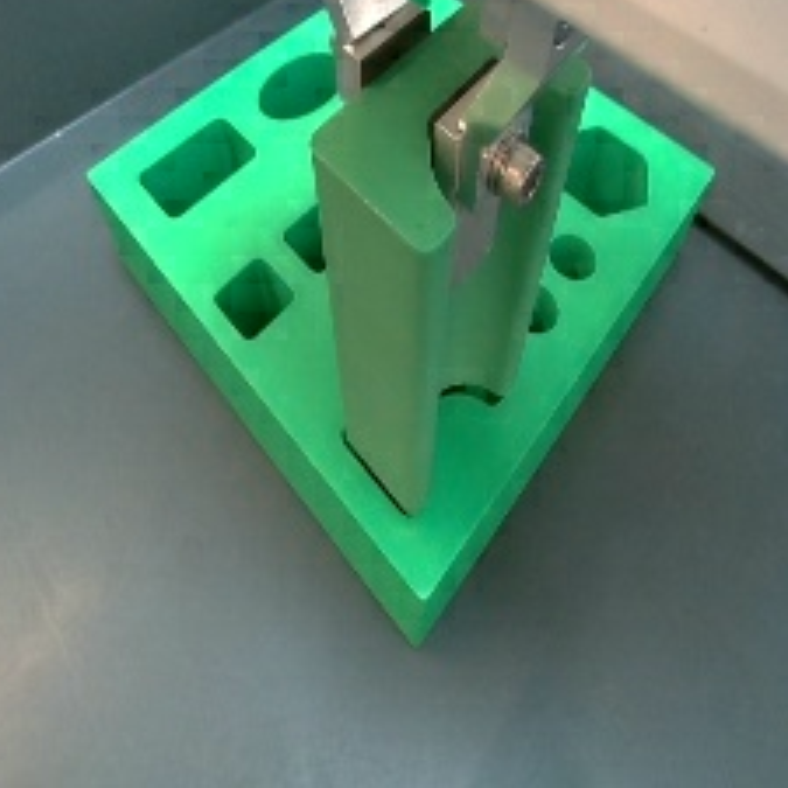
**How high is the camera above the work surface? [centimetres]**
23.4

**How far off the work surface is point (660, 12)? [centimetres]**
19.8

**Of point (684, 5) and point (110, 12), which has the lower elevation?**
point (110, 12)

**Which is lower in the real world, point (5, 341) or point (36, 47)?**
point (5, 341)

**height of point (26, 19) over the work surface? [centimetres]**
5.4

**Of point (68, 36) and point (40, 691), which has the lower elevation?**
point (40, 691)

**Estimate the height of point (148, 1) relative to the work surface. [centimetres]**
3.5

